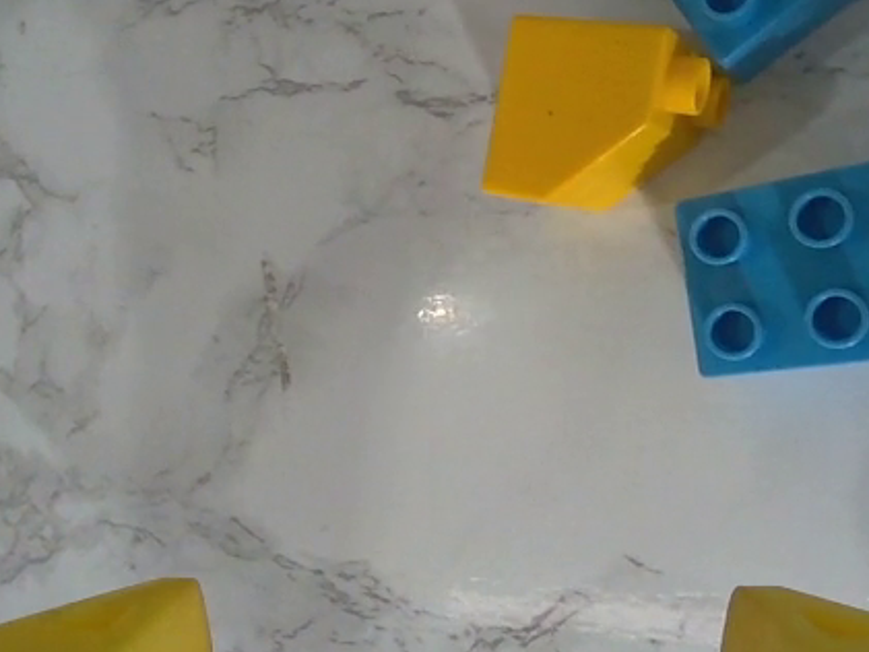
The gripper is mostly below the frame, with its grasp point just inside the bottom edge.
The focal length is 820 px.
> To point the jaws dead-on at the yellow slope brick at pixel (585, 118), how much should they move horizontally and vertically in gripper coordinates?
0.019 meters to the right / 0.044 meters up
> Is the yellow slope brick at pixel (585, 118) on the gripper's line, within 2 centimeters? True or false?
false
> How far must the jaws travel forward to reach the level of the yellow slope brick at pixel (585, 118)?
0.068 meters
